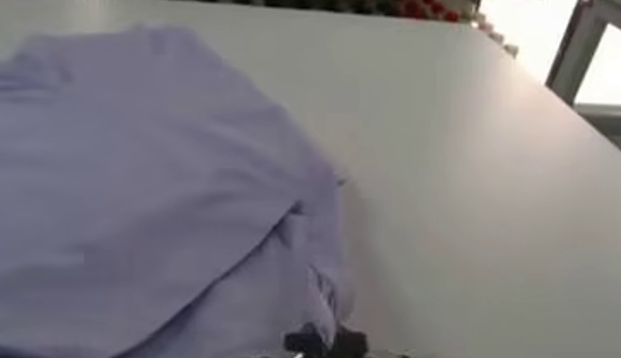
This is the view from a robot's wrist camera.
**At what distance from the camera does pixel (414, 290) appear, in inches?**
12 inches.

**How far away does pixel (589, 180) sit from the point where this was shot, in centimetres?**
42 centimetres.

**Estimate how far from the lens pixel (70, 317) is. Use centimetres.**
24 centimetres.

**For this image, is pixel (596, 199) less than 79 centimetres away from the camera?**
Yes.

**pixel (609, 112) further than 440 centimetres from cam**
No.

